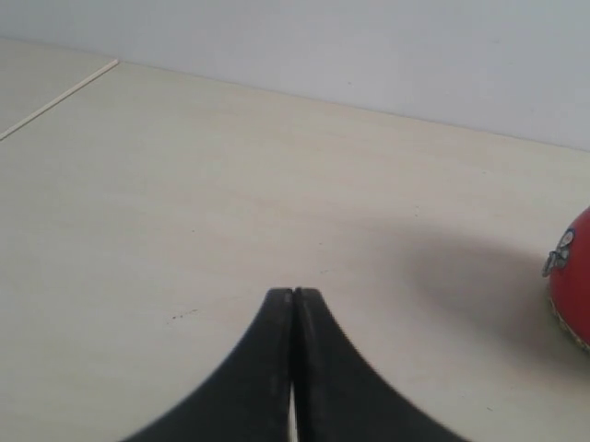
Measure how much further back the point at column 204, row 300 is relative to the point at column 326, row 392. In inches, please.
The point at column 204, row 300 is more remote from the camera than the point at column 326, row 392 by 10.4 inches.
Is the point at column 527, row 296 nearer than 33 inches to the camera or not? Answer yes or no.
yes
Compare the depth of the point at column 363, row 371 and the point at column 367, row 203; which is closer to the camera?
Measured from the camera, the closer of the point at column 363, row 371 and the point at column 367, row 203 is the point at column 363, row 371.
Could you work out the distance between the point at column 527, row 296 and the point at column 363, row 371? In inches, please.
The vector from the point at column 527, row 296 to the point at column 363, row 371 has a length of 14.2 inches.
